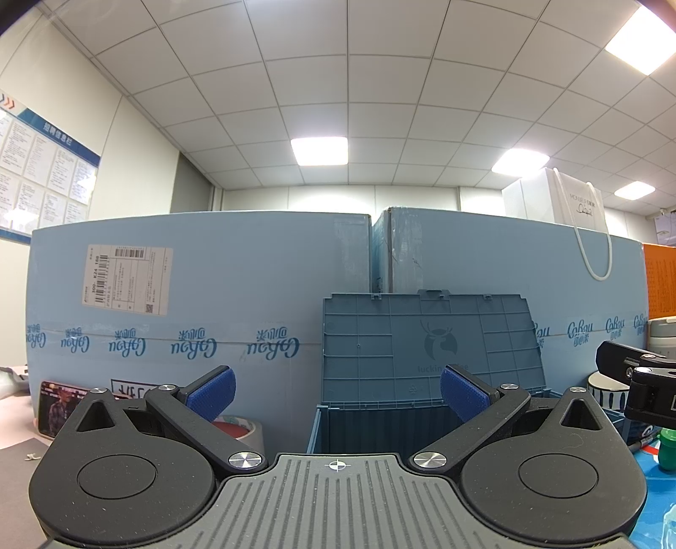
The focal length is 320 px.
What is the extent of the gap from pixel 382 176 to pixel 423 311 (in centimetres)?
387.3

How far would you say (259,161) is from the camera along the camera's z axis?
11.080 ft

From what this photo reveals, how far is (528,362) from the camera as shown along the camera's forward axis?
0.245 metres

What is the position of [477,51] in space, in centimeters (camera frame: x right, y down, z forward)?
(94.3, -164.2, 153.3)

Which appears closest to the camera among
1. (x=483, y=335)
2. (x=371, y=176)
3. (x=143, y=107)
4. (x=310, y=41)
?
(x=483, y=335)

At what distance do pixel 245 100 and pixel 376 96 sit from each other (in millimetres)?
1090

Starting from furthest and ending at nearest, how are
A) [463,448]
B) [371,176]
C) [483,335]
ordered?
[371,176] → [483,335] → [463,448]

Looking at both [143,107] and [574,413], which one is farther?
[143,107]

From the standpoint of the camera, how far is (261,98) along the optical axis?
7.249 feet

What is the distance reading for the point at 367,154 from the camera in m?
3.266

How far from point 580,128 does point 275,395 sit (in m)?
3.473

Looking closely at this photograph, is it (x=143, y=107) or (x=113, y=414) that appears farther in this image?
(x=143, y=107)

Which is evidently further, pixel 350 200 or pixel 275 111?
pixel 350 200

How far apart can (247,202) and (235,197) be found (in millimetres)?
209

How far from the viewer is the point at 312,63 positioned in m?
1.816

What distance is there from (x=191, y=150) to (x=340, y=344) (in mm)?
3545

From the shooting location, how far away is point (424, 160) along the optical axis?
334.2 centimetres

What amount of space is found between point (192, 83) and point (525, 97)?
2697 mm

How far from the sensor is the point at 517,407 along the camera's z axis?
8.0cm

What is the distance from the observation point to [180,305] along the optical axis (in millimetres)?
301

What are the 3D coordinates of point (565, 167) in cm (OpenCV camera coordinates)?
(281.2, -154.1, 296.1)

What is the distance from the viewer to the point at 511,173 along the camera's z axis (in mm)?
3394

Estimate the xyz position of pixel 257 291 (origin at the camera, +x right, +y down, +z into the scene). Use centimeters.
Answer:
(-8.2, 0.0, 31.0)
